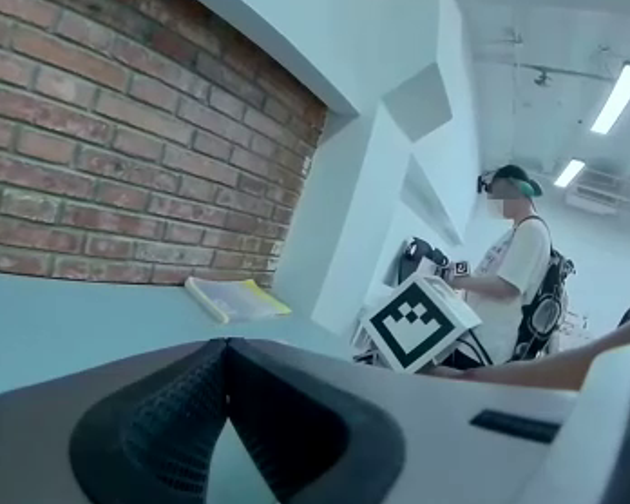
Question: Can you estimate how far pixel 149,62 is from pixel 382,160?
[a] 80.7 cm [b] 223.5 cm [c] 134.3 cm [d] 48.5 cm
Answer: [a] 80.7 cm

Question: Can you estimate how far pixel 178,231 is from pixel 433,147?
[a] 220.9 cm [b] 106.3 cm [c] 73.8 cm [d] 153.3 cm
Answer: [d] 153.3 cm

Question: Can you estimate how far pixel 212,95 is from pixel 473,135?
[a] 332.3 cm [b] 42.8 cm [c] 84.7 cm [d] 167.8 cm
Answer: [a] 332.3 cm

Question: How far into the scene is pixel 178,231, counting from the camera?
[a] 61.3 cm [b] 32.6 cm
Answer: [a] 61.3 cm

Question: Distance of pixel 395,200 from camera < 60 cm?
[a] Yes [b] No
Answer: [b] No

